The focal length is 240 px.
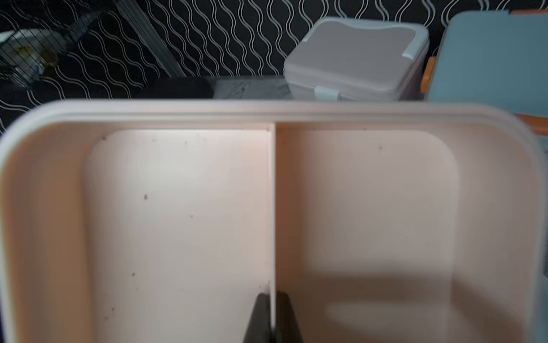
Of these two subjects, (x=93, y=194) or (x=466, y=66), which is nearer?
(x=93, y=194)

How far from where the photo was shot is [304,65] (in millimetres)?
440

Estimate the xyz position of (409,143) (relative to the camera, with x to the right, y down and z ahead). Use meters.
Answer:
(0.056, -0.011, 0.100)

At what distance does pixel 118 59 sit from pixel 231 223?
799mm

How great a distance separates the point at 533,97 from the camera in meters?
0.285

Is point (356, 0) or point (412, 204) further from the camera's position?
point (356, 0)

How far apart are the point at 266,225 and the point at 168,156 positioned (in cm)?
4.7

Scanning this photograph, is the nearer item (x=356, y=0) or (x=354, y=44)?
(x=354, y=44)

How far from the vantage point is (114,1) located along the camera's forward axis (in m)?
0.616

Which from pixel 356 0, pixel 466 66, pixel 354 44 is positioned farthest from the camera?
pixel 356 0

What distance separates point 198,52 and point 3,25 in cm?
41.3

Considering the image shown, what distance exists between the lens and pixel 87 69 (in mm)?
636

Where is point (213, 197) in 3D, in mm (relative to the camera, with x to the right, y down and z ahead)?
(-25, 10, 99)

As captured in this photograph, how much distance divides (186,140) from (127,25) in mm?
819

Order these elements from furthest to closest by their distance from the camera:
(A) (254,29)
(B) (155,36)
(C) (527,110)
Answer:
(B) (155,36) > (A) (254,29) > (C) (527,110)

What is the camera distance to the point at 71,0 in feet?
1.858

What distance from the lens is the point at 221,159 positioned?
97 millimetres

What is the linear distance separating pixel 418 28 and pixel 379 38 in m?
0.060

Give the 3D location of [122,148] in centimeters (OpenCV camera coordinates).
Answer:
(-5.8, -0.8, 9.4)

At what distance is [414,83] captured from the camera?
0.388 metres

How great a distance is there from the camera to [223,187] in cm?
9.9

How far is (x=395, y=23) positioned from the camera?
0.427 metres

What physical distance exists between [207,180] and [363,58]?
399mm
